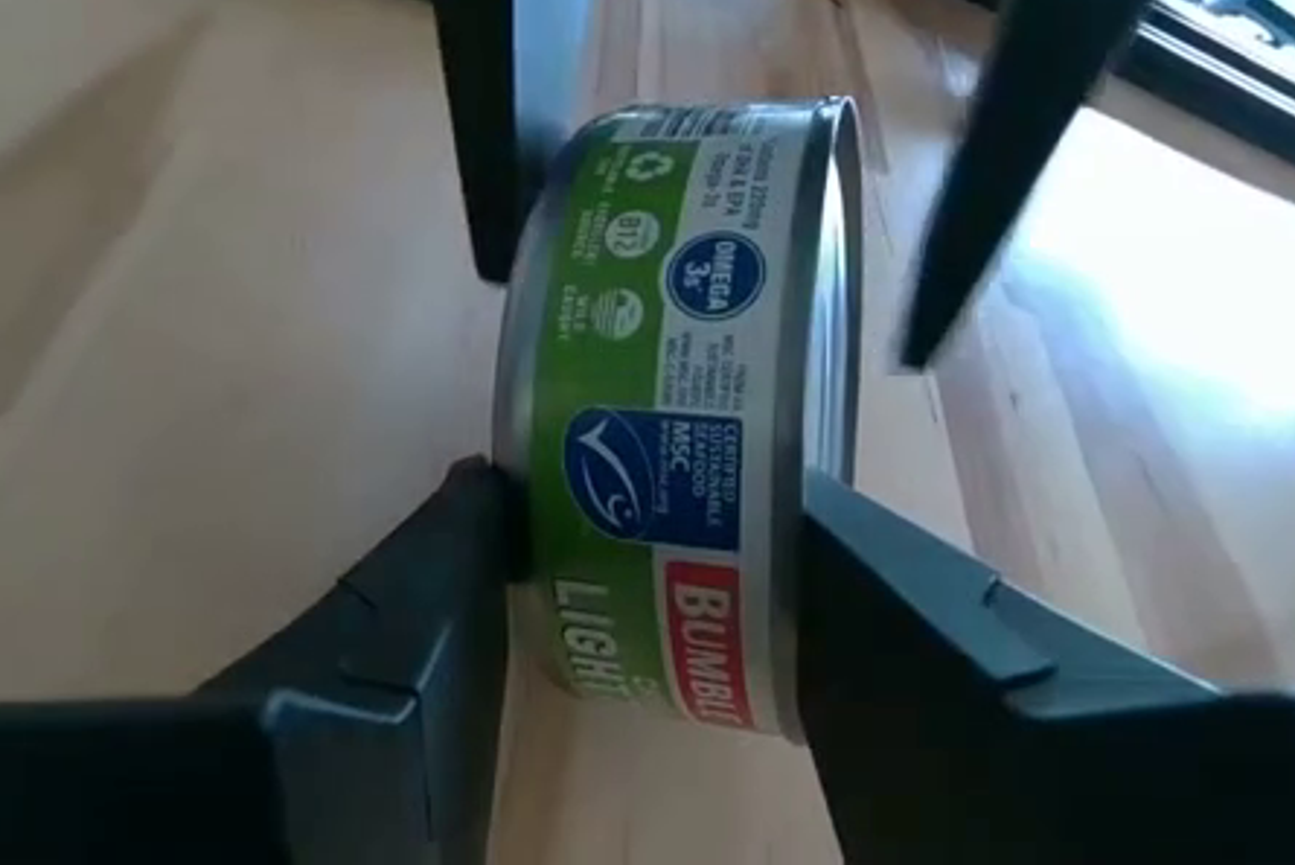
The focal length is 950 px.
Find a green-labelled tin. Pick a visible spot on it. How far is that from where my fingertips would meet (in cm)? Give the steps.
Where the fingertips would meet: at (659, 504), depth ≈ 10.9 cm
Green-labelled tin: at (688, 452), depth ≈ 9.3 cm
Forward = object depth - fingertip depth = 9.3 - 10.9 = -1.6 cm
Right of the fingertips ≈ 0.1 cm
Down from the fingertips ≈ -0.8 cm
Distance = √(forward² + right² + down²) = √((-1.6)² + 0.1² + (-0.8)²) = 1.8 cm
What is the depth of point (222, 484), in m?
0.144
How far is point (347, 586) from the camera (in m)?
0.074
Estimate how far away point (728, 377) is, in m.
0.092
